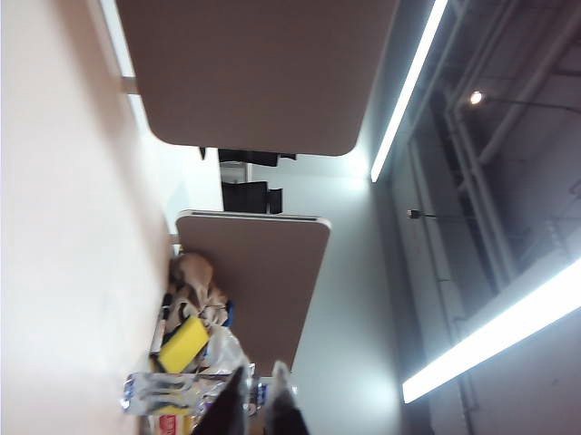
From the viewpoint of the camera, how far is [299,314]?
1213 mm

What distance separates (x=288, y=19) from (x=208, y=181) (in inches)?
40.04

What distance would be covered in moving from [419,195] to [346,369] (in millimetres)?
2302

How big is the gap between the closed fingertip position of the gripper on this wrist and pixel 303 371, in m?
5.082

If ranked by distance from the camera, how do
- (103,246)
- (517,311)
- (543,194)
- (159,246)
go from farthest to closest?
1. (543,194)
2. (517,311)
3. (159,246)
4. (103,246)

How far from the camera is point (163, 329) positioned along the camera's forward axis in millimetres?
807

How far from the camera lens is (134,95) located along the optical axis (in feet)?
2.025

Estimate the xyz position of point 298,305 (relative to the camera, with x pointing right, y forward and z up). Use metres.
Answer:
(0.000, 1.164, -0.247)

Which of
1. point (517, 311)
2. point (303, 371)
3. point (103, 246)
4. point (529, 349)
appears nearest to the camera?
point (103, 246)

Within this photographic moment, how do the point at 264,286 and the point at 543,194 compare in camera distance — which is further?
the point at 543,194

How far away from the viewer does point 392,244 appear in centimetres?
588.7

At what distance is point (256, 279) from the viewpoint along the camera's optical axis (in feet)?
3.376

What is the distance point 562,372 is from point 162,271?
284.3 centimetres

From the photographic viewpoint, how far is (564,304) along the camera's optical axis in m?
2.277

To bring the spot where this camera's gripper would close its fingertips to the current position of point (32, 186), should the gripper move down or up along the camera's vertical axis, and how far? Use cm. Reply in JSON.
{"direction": "up", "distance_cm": 6.6}

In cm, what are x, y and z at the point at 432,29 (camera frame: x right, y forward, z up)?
(128.9, 397.7, 182.2)

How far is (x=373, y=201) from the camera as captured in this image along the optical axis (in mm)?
6266

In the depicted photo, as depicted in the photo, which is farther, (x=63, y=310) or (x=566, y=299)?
(x=566, y=299)

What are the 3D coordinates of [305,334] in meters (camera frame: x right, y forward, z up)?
(0.089, 5.081, -1.434)

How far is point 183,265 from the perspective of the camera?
2.926 ft

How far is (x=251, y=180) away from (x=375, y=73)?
533.1 cm

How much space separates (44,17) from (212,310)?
0.699 m

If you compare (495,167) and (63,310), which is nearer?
(63,310)

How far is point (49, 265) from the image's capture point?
38.9cm

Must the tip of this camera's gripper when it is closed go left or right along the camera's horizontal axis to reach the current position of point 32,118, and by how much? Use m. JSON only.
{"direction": "left", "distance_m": 0.216}

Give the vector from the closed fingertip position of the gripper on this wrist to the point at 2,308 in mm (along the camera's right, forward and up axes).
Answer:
(-219, 224, -32)

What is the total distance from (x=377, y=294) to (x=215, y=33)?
5.248 meters
